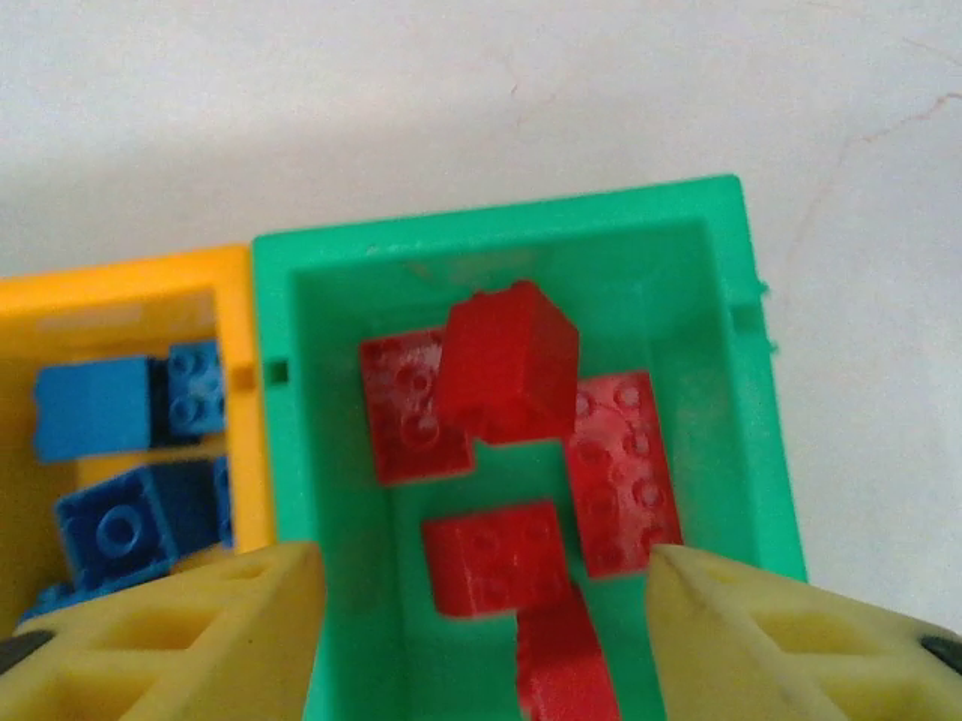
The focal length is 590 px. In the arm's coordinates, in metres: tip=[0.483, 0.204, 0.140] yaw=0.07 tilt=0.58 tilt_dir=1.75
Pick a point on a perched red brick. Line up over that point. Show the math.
Perched red brick: at (508, 361)
Going straight down, the gripper lands at: (507, 492)
Gap right in the picture ≈ 0.002 m
Gap up in the picture ≈ 0.041 m
Picture right, in the arm's axes = (cos(yaw), sin(yaw)) = (cos(0.07), sin(0.07)) = (0.998, 0.070)
Picture up, in the arm's axes = (-sin(yaw), cos(yaw)) = (-0.070, 0.998)
Move = gap right × picture right + gap up × picture up = 0.002 × (0.998, 0.070) + 0.041 × (-0.070, 0.998) = (-0.001, 0.041) m
Goal = tip + move = (0.483, 0.204) + (-0.001, 0.041) = (0.482, 0.245) m
Length of the move = √((-0.001)² + 0.041²) = 0.041 m
Lined up to begin with (within 0.02 m)? 0.041 ≥ 0.02, so no
